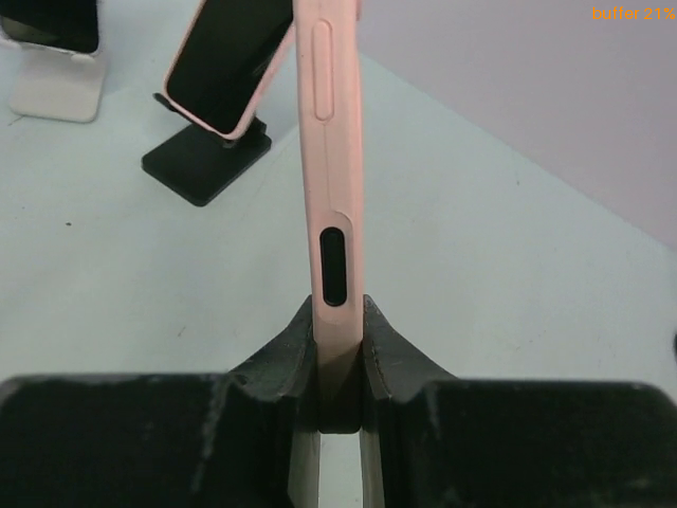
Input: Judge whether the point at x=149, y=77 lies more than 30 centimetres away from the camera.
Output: yes
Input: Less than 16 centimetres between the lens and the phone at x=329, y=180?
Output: yes
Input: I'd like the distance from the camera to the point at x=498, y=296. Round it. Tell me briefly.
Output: About 43 centimetres from the camera.
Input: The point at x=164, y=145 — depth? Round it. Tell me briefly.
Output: It's about 38 centimetres away.
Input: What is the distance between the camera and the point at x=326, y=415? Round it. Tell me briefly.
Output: Depth: 10 centimetres.
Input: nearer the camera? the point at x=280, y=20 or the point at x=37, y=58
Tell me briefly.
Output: That's the point at x=280, y=20.
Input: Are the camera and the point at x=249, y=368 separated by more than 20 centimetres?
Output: no
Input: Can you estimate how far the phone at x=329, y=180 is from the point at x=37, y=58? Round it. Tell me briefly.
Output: About 45 centimetres, straight-line.
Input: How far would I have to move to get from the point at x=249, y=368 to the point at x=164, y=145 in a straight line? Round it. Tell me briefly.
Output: My estimate is 36 centimetres.
